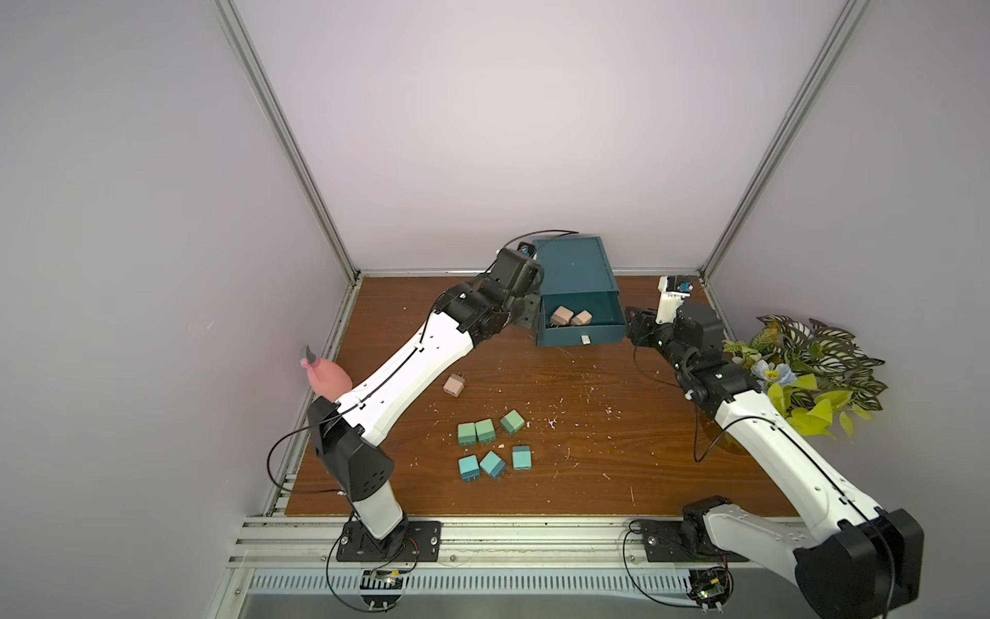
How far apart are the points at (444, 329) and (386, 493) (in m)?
0.293
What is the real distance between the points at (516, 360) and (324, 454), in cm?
61.6
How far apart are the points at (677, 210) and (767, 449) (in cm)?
78.4
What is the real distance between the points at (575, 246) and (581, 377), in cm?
34.6
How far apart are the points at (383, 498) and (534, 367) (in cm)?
52.9
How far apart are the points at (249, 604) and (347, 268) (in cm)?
86.7
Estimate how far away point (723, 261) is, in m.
1.194
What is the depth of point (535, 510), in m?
0.785
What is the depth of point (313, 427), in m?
0.449
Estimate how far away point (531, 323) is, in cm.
68.2
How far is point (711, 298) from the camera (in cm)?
122.7
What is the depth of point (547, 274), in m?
0.921
